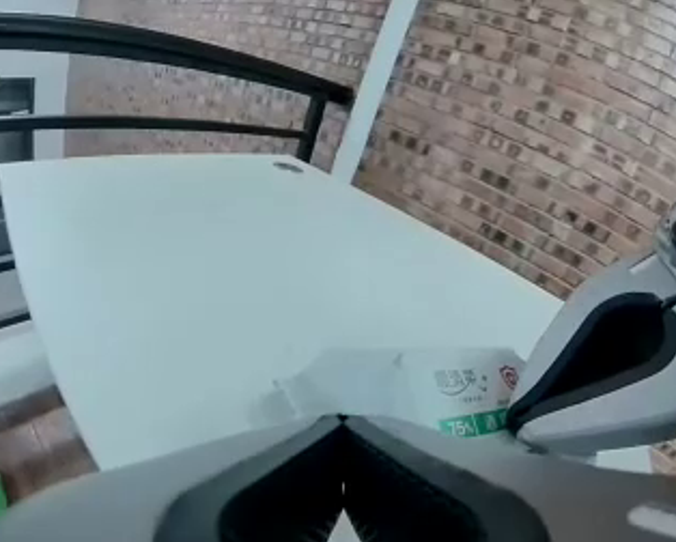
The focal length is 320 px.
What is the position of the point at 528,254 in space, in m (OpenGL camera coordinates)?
(0.705, 0.058, -1.102)

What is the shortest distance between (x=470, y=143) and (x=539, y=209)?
35.4cm

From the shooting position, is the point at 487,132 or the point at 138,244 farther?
the point at 487,132

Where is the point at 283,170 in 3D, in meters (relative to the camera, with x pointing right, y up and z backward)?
(-0.112, 0.205, -0.642)

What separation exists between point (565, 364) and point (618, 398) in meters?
0.03

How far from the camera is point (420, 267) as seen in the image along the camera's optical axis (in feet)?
1.48

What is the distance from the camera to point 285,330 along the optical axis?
0.870 feet

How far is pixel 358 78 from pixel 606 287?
1.47 meters

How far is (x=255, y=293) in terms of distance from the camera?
293mm

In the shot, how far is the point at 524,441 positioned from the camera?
4.99 inches

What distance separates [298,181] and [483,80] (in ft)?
2.97

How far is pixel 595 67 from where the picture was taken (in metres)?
0.80

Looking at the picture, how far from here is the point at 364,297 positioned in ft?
1.13

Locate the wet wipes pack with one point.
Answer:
[455, 392]

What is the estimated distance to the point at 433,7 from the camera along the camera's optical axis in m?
1.04

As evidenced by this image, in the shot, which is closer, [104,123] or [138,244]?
[138,244]

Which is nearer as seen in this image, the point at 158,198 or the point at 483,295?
the point at 158,198

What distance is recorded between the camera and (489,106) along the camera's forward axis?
3.425 feet
